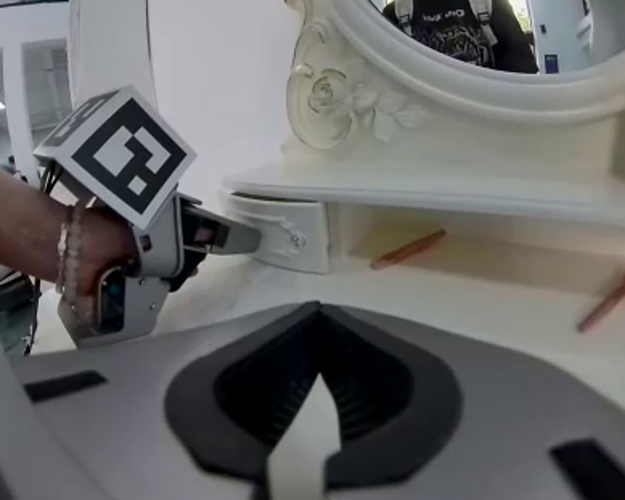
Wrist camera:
**Question:** Can you see whether the spot at [299, 291] or the spot at [209, 140] is farther from the camera?
**Answer:** the spot at [209, 140]

**Question:** How far away does the spot at [410, 134] sit from the point where this was shot?
**Answer:** approx. 249 mm

**Question:** Depth estimate for the spot at [399, 89], please.
**Answer:** approx. 228 mm

**Question:** Which sits further from the lens, the spot at [130, 193] or the spot at [510, 158]?
**Answer:** the spot at [510, 158]

**Question:** Is it more than 120 mm from the camera to the spot at [323, 16]? True or false?
**Answer:** true

